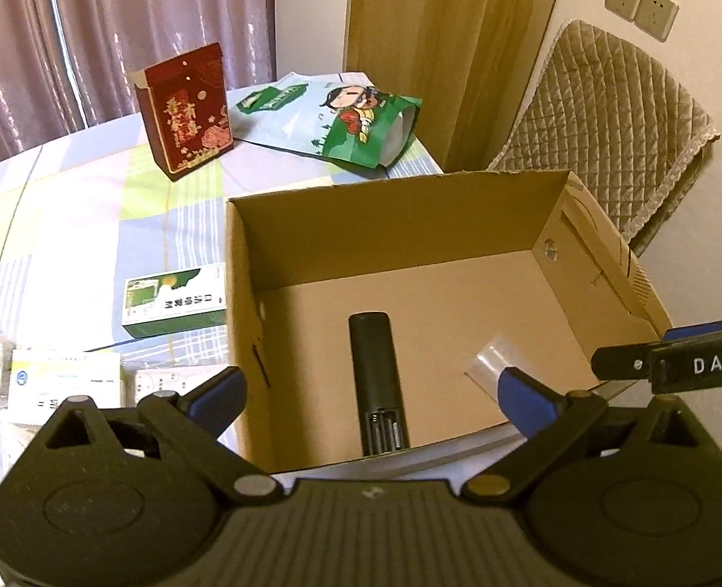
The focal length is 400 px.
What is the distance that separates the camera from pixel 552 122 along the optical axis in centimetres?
74.6

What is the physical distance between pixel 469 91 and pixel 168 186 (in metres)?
0.704

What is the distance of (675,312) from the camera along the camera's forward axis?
2.087 feet

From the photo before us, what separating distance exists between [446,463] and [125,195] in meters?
0.503

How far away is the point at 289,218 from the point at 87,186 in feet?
1.253

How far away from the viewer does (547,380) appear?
1.176ft

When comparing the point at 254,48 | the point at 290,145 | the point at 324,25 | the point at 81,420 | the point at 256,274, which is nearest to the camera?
the point at 81,420

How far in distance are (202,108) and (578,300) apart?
0.496 meters

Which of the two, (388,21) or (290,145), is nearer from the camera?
(290,145)

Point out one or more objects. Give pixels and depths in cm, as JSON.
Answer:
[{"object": "green cartoon pouch", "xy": [339, 117], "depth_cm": 48.4}, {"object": "open cardboard box", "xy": [398, 211], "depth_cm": 35.0}, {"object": "green-and-white carton", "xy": [174, 299], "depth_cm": 35.5}, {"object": "red gift box", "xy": [187, 112], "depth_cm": 42.5}, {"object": "quilted chair", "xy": [612, 115], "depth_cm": 59.7}]

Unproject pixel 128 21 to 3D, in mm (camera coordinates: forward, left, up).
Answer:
(988, 841, 950)

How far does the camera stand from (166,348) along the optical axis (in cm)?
35.6

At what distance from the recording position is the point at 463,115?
2.909ft

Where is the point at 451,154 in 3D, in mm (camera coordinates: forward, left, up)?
(988, -238, 365)

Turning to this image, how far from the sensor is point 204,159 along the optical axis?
1.623 feet

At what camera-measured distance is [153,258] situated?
1.356ft

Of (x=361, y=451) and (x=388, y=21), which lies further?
(x=388, y=21)

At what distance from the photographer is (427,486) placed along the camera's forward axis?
62 mm
